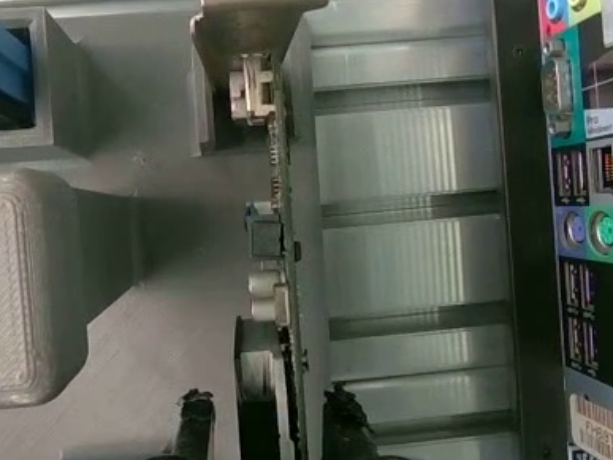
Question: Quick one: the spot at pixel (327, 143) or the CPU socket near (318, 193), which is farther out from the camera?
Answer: I don't see any CPU socket in this image.

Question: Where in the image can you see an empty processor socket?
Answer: This photo doesn't show any empty processor socket.

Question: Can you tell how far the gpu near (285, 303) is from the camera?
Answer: Approximately 13.8 centimetres

